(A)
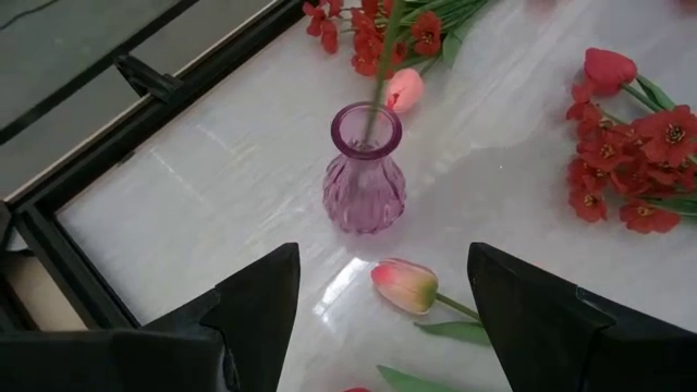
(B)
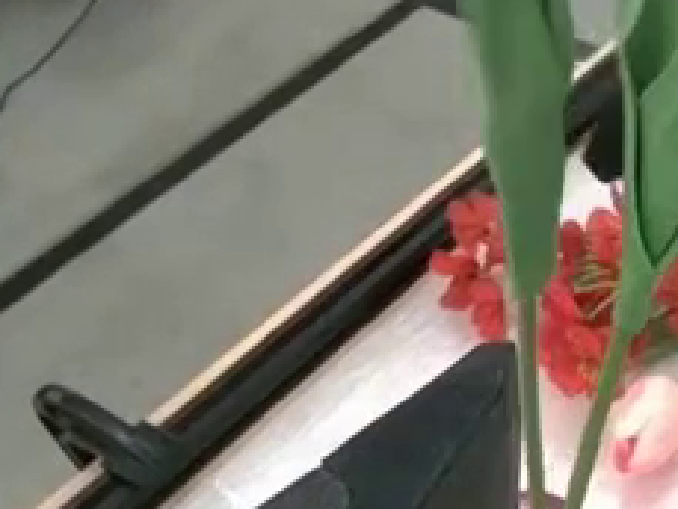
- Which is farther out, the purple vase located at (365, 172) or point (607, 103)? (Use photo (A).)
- point (607, 103)
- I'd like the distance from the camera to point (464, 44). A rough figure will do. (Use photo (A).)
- ~35 centimetres
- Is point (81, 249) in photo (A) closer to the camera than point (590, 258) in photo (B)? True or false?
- true
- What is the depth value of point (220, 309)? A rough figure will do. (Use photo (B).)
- ~168 centimetres
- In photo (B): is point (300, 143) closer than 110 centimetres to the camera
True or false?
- false
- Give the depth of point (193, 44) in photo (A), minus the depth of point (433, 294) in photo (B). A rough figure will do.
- 98 centimetres
